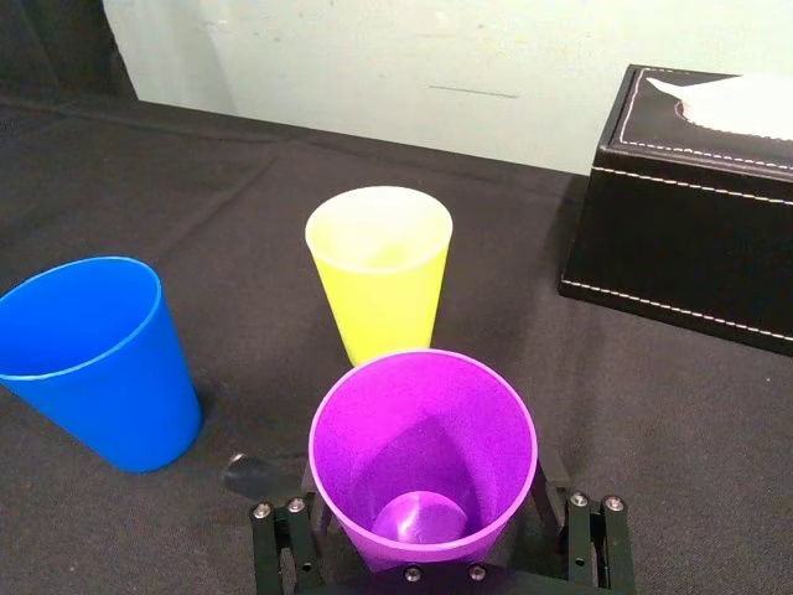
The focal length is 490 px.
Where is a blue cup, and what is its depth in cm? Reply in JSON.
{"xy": [93, 361], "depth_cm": 16.0}
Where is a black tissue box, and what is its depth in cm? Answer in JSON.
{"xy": [694, 211], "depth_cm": 22.8}
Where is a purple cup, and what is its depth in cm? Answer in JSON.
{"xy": [420, 445], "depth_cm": 18.1}
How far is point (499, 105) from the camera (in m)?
0.646
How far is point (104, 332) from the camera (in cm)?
21.9
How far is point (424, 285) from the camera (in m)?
0.207
